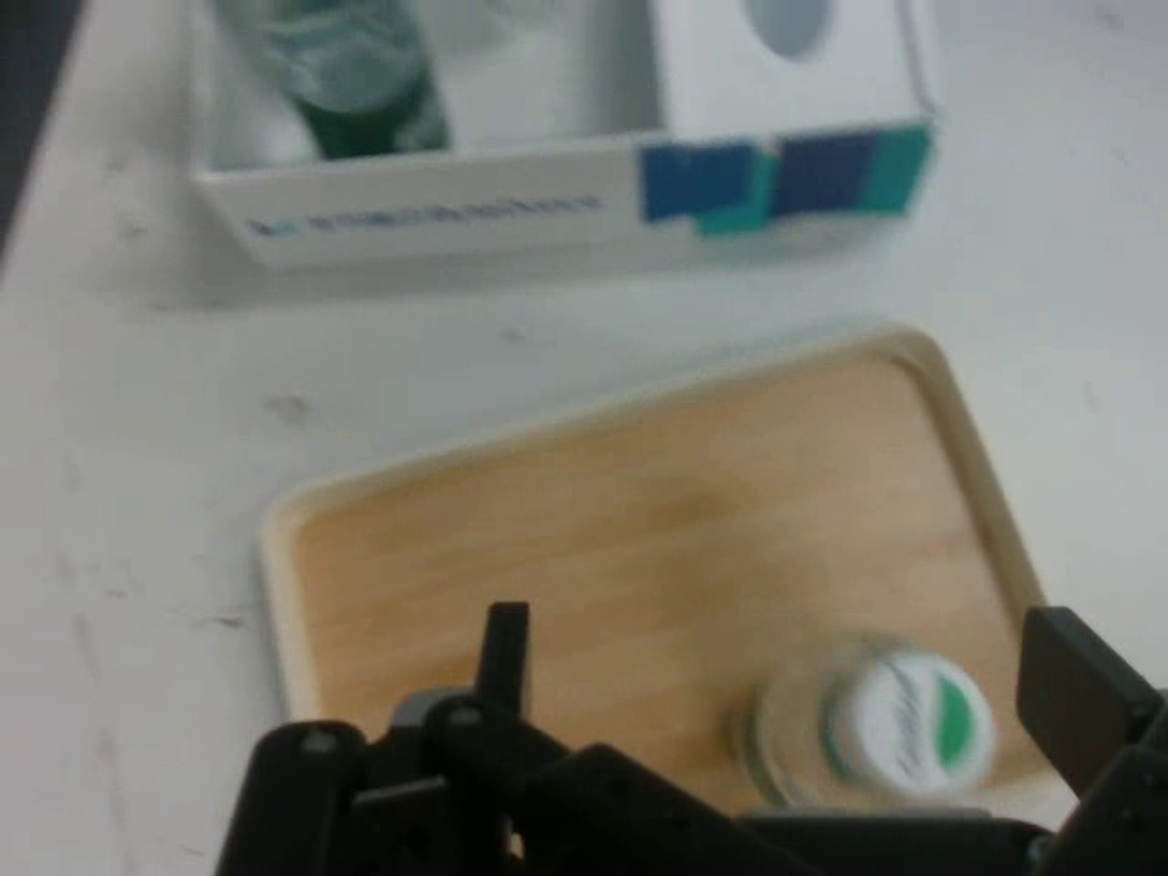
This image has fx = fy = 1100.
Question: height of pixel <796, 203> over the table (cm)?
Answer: 2.2 cm

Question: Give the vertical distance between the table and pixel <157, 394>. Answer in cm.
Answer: 0.0 cm

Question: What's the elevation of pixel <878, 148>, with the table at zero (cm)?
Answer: 5.9 cm

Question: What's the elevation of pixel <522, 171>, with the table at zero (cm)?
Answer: 6.6 cm

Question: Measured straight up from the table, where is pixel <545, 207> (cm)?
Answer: 3.7 cm

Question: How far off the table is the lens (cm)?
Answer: 46.2 cm

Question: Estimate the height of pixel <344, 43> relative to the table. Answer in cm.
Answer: 12.7 cm

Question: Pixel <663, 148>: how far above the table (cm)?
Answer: 7.4 cm

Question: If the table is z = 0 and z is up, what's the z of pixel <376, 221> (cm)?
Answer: 3.7 cm

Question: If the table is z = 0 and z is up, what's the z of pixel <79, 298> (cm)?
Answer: 0.0 cm

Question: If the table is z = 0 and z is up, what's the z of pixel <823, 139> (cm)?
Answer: 7.0 cm

